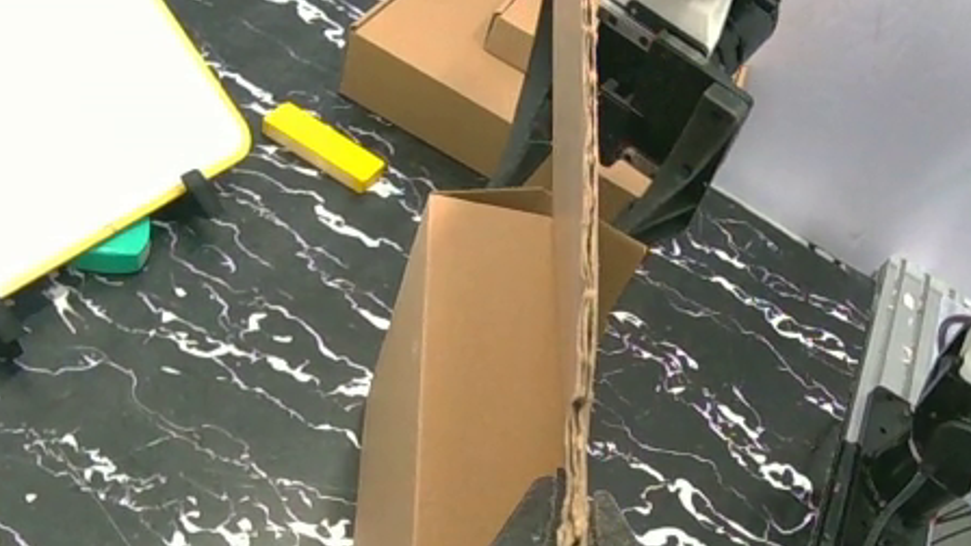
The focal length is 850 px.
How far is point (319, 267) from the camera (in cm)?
57.6
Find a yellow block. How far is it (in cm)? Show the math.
Pixel: (289, 124)
Endpoints: (268, 112), (375, 179)
Size in pixels = √((375 − 268)² + (179 − 112)²) = 126 px
Real size ≈ 9.1 cm
Distance from the camera = focal length × real size / size in pixels = 850 × 9.1 / 126 = 61.4 cm
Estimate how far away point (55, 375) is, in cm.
46.6
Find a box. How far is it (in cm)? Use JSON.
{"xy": [419, 68], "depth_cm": 63.6}
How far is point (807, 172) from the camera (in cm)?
81.5
